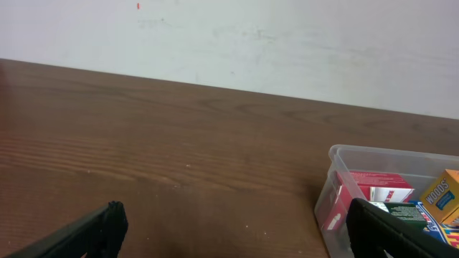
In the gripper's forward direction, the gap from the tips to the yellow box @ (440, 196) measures 15 centimetres.
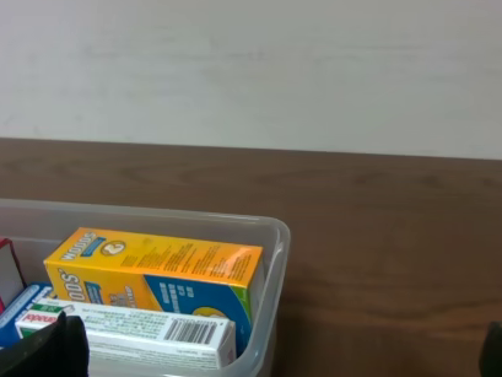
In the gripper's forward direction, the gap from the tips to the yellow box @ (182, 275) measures 13 centimetres.
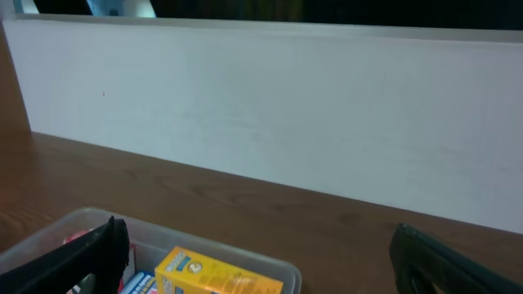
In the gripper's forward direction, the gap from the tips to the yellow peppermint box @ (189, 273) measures 13 centimetres.
